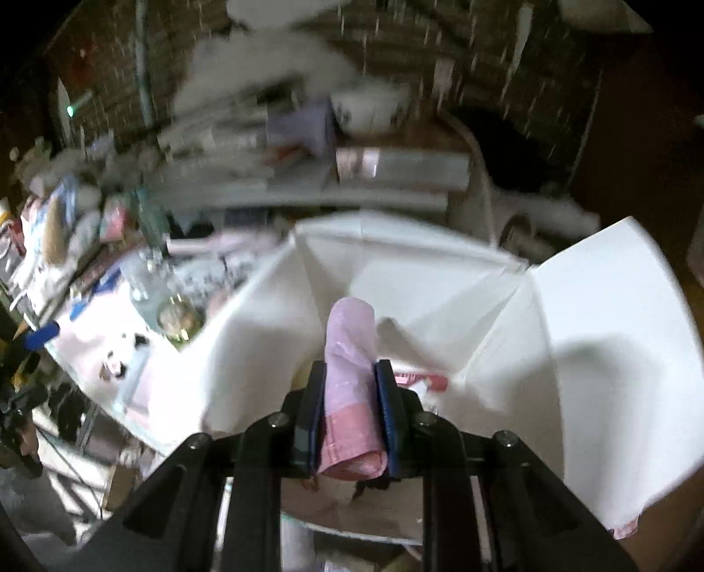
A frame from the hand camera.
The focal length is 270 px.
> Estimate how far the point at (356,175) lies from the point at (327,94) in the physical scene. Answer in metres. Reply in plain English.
The vector from the point at (327,94) to the point at (356,175) has a length of 0.194 meters.
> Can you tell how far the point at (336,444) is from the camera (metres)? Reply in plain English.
Seen from the camera, the point at (336,444) lies at a depth of 0.075 meters.
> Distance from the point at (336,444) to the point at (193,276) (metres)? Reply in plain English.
The point at (193,276) and the point at (336,444) are 0.347 meters apart.
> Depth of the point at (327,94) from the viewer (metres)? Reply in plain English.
The point at (327,94) lies at roughly 0.342 meters from the camera.
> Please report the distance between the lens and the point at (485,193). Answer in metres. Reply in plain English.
The range from the camera to the point at (485,193) is 0.249 meters.
